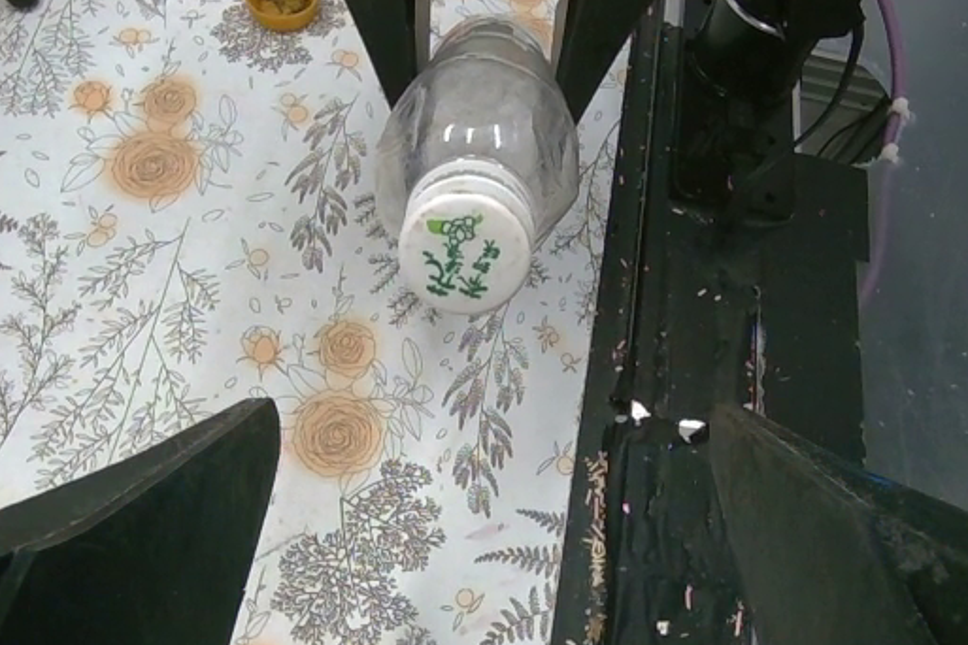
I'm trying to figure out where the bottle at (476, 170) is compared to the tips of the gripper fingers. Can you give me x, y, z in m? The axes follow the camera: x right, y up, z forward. (-0.004, 0.054, 0.017)
